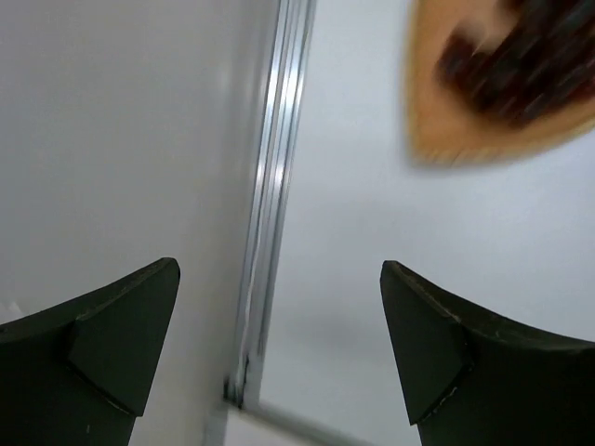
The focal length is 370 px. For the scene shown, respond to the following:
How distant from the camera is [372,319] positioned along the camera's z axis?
16.13 inches

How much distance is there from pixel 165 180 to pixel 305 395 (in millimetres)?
306

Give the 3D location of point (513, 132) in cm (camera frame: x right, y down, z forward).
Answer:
(20.3, -8.6, 32.9)

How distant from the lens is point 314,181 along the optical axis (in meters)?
0.423

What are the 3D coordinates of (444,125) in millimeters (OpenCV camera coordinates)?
(149, -97, 349)

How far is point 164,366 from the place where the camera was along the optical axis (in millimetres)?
386

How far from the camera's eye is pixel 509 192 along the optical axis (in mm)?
349

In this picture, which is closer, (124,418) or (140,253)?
(124,418)

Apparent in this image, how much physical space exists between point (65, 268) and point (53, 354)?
0.215 metres

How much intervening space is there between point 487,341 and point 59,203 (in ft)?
0.864

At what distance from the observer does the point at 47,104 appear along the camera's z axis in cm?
22.5

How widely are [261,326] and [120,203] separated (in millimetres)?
266

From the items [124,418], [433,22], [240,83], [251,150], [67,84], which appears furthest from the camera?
[251,150]

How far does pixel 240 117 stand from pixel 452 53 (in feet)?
0.759

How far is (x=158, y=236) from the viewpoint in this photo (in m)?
0.339

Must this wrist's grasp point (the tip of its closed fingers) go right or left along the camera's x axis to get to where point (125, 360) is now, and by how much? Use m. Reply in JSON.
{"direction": "left", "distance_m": 0.042}

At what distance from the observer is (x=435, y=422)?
0.306 ft

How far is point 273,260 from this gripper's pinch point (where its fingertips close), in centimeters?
30.8

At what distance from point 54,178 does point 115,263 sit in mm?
88

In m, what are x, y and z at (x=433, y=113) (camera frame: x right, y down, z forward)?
(0.139, -0.109, 0.352)

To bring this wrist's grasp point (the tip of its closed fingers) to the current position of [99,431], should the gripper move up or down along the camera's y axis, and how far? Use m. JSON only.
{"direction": "down", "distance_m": 0.035}

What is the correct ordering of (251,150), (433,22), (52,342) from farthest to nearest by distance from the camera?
(251,150), (433,22), (52,342)

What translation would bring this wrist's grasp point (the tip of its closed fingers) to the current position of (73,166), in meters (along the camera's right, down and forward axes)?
(-0.144, -0.058, 0.099)

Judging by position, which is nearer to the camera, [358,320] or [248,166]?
[358,320]

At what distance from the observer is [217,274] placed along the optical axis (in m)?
0.443

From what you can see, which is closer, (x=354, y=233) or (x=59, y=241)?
(x=59, y=241)

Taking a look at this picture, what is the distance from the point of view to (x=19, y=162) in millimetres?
216
